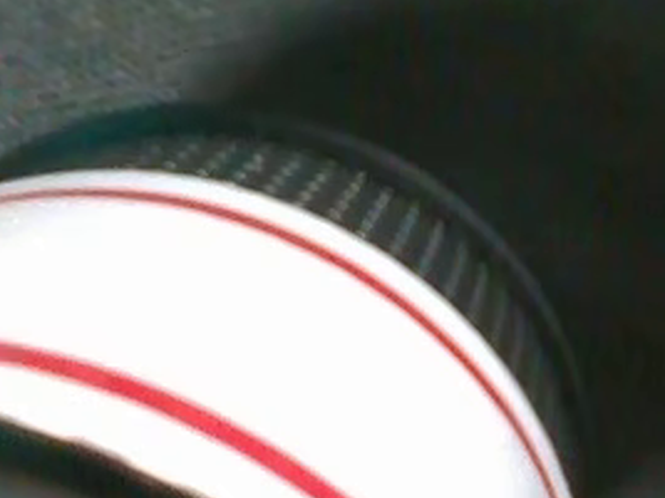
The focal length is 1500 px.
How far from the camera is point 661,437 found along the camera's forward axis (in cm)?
19.8

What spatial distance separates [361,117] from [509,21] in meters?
0.02

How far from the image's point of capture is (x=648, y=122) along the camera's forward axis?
194 mm

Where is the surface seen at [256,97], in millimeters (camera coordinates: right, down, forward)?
(-10, -20, 202)

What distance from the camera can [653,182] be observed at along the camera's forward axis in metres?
0.20

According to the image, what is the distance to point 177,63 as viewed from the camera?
20.3 centimetres

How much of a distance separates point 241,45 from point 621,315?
2.43 inches

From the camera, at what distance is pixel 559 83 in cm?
19.6

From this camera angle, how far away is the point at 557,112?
7.72 inches

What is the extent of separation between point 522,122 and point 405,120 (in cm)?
1.5

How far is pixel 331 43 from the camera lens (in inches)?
7.86

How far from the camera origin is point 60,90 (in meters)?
0.21

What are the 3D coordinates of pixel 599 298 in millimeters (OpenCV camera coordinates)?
(35, 7, 198)

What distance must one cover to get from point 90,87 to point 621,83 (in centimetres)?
7.0

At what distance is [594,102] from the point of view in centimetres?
19.5

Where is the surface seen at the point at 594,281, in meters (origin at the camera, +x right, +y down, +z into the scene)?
(0.035, 0.004, 0.198)
